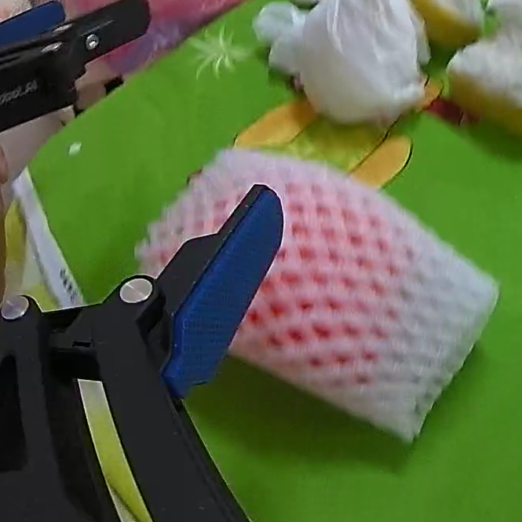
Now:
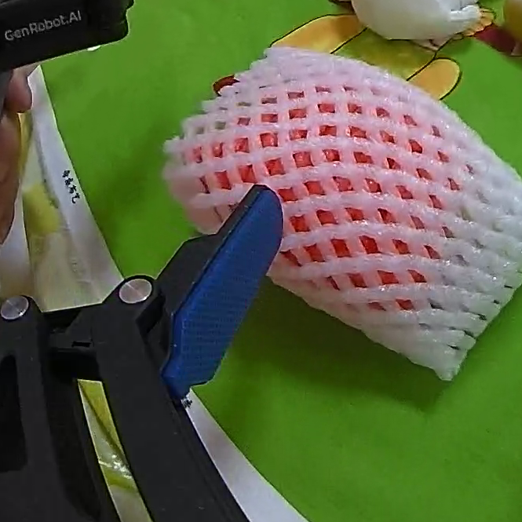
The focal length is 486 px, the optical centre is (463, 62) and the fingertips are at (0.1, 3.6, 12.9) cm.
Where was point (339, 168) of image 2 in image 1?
[287, 264]
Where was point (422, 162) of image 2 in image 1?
[362, 252]
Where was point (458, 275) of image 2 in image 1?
[405, 351]
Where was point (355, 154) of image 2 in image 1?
[300, 250]
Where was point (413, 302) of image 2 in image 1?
[367, 377]
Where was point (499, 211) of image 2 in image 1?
[437, 290]
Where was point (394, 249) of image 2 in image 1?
[344, 331]
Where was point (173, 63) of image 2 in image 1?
[147, 162]
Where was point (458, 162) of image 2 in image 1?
[396, 249]
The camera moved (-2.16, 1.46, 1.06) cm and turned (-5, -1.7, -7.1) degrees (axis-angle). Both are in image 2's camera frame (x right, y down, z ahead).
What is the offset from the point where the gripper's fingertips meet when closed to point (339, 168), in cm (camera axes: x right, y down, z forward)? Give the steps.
Match in image 1: (287, 264)
Lens distortion: too large to triangulate
Depth by eye: about 12.4 cm
Right of the camera: about -3.3 cm
Down from the camera: about 2.8 cm
From the fingertips = (right, down, depth) - fingertips = (-3.3, 2.8, 12.4) - (0.1, 3.6, 12.9) = (-3.4, -0.8, -0.5) cm
Between the fingers? maybe
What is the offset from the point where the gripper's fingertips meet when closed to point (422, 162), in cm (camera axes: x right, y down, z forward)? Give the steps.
Match in image 1: (362, 252)
Lens distortion: too large to triangulate
Depth by eye: about 13.2 cm
Right of the camera = (x - centre x) * depth / focal length = (422 - 463) * 13.2 / 486 = -1.1 cm
Down from the camera = (y - centre y) * depth / focal length = (162 - 62) * 13.2 / 486 = 2.7 cm
From the fingertips = (right, down, depth) - fingertips = (-1.1, 2.7, 13.2) - (0.1, 3.6, 12.9) = (-1.2, -0.9, 0.3) cm
Between the fingers? yes
